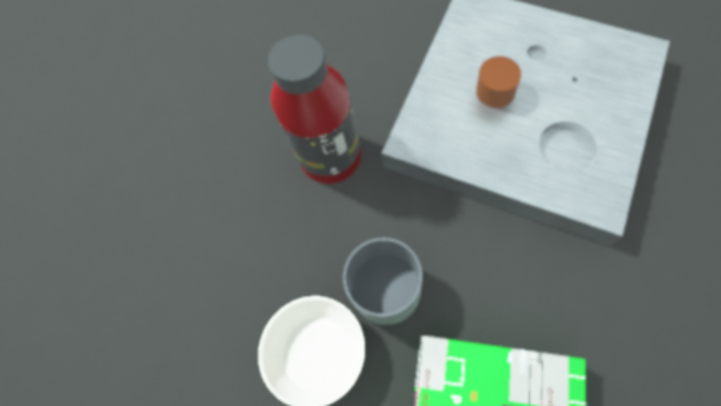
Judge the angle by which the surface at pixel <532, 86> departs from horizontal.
About 0 deg.
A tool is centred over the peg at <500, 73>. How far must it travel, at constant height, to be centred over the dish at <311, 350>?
About 22 centimeters.
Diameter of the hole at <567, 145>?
About 4 centimeters.
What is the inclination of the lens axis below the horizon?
About 68 deg.
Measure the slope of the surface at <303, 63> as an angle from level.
About 0 deg.
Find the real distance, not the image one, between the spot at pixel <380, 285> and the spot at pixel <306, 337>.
About 6 centimeters.
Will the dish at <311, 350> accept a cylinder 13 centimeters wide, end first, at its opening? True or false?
False.
